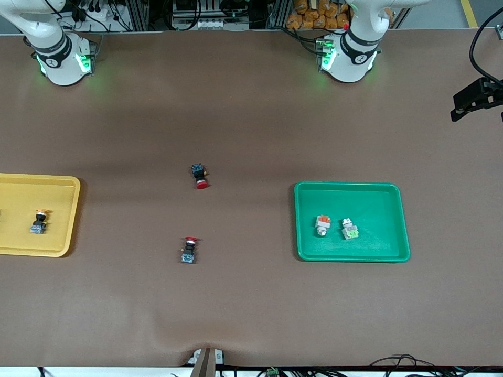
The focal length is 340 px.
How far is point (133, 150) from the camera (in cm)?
118.8
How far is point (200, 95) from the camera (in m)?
1.238
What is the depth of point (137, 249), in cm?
106.4
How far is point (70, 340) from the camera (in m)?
0.977
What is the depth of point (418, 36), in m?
1.336
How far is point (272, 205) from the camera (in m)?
1.103
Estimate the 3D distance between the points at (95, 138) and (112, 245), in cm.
39.3
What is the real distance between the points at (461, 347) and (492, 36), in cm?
118.1
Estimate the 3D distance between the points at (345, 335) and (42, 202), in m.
1.013
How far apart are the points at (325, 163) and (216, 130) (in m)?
0.389
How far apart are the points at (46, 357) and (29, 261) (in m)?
0.283
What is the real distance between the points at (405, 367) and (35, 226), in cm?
115.0
